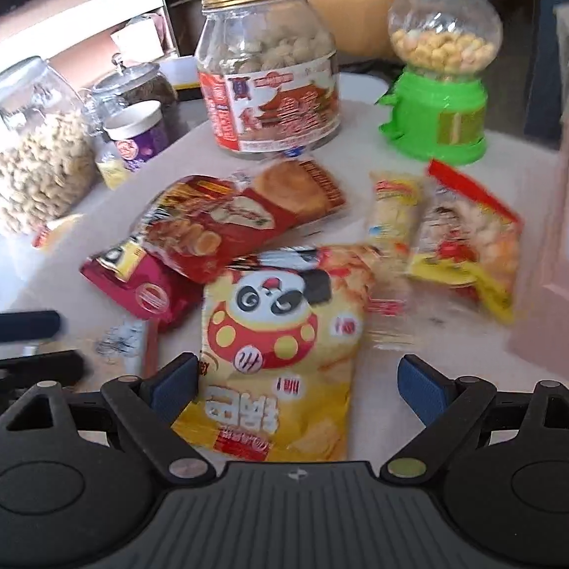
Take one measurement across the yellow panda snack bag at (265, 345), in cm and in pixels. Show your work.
Actual span: about 6.3 cm
Endpoints: (202, 335), (352, 360)
Apparent span = sqrt((352 - 202)^2 + (360 - 335)^2) = 152 px
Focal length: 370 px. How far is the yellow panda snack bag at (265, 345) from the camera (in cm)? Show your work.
Depth = focal length * actual span / apparent span = 370 * 6.3 / 152 = 15.3 cm
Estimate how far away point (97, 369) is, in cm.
16.6
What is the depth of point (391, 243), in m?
0.185
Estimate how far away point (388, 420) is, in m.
0.147
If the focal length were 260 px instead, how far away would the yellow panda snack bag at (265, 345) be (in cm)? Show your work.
Depth = focal length * actual span / apparent span = 260 * 6.3 / 152 = 10.8 cm
